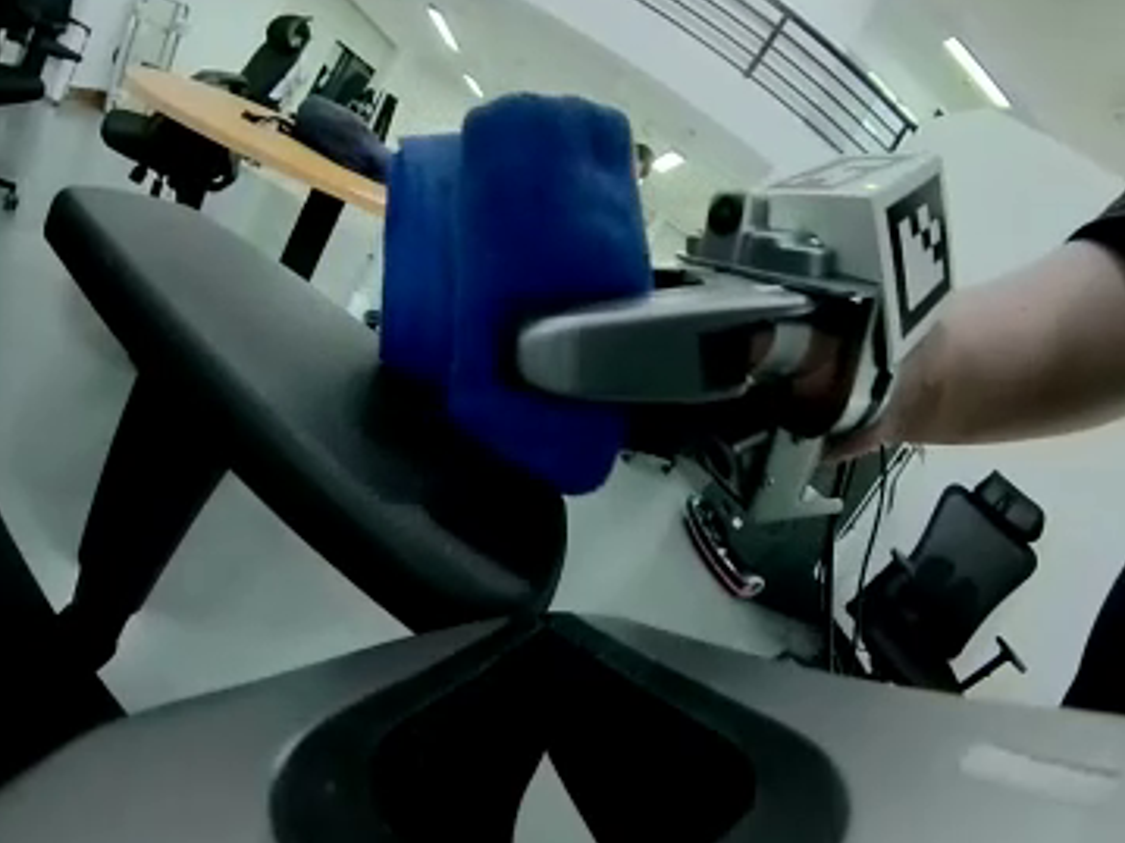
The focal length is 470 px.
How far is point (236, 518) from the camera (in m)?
1.025
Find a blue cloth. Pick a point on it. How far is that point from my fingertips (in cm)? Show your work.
Where the fingertips would meet: at (571, 607), depth ≈ 11.0 cm
Blue cloth: at (512, 224), depth ≈ 12.9 cm
Forward = object depth − fingertip depth = 12.9 − 11.0 = 1.9 cm
Right of the fingertips ≈ -1.6 cm
Down from the fingertips ≈ -10.0 cm
Straight-line distance = √(forward² + right² + down²) = √(1.9² + (-1.6)² + (-10.0)²) = 10.3 cm
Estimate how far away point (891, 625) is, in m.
1.446
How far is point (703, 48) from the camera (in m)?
3.247
